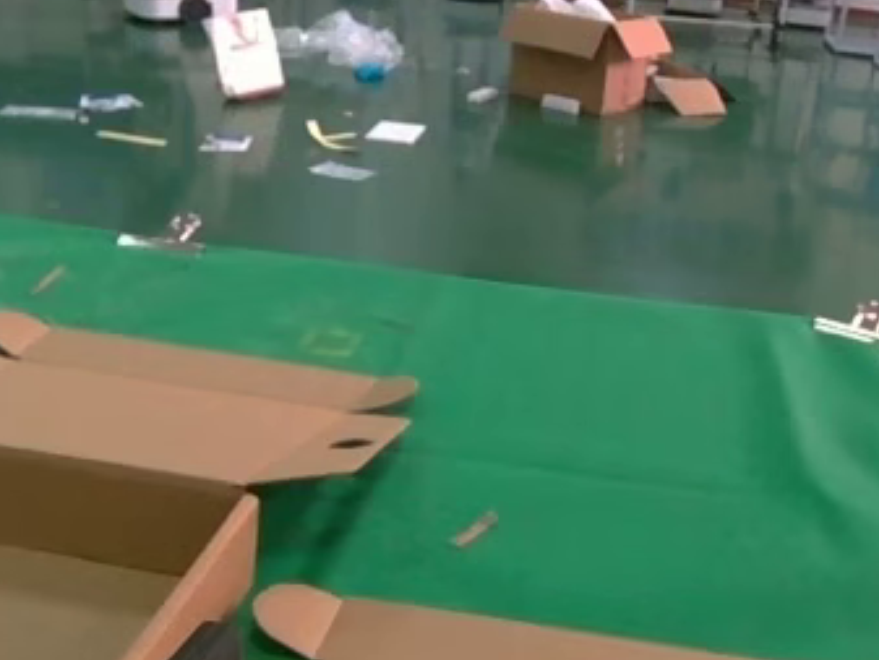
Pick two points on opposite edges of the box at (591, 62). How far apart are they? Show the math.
Actual size ≈ 62.8 cm
Edges: (512, 54), (644, 68)
Size in the image = sqrt((644 - 512)^2 + (68 - 54)^2) = 133 px
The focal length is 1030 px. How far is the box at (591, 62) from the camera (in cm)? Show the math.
Distance = focal length * actual size / size in the image = 1030 * 62.8 / 133 = 486.3 cm
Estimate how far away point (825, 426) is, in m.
0.705
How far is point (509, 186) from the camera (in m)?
3.595
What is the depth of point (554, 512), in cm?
58.2
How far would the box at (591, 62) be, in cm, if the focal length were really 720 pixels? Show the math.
Distance = focal length * actual size / size in the image = 720 * 62.8 / 133 = 340.0 cm
